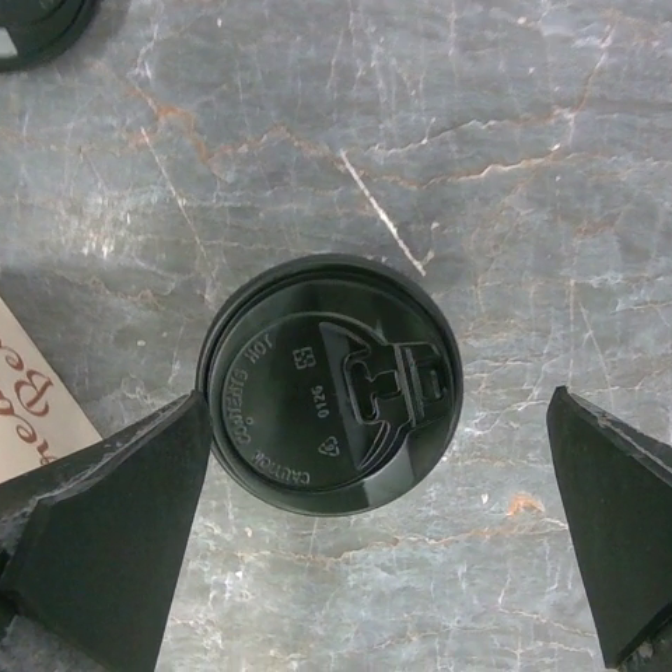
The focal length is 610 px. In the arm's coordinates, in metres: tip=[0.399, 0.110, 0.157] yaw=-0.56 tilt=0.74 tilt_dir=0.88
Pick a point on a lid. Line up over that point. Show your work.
Lid: at (328, 363)
Spot straight below the gripper: (363, 370)
Offset right in the image ≈ -0.011 m
Offset up in the image ≈ 0.003 m
Image right, in the arm's axes = (cos(yaw), sin(yaw)) = (cos(-0.56), sin(-0.56)) = (0.847, -0.531)
Image up, in the arm's axes = (-sin(yaw), cos(yaw)) = (0.531, 0.847)
Move = offset right × image right + offset up × image up = -0.011 × (0.847, -0.531) + 0.003 × (0.531, 0.847) = (-0.008, 0.008) m
Target = tip + move = (0.399, 0.110) + (-0.008, 0.008) = (0.391, 0.118) m
Distance to move = √((-0.008)² + 0.008²) = 0.011 m
Already lined up (within 0.02 m)? 0.011 < 0.02, so yes
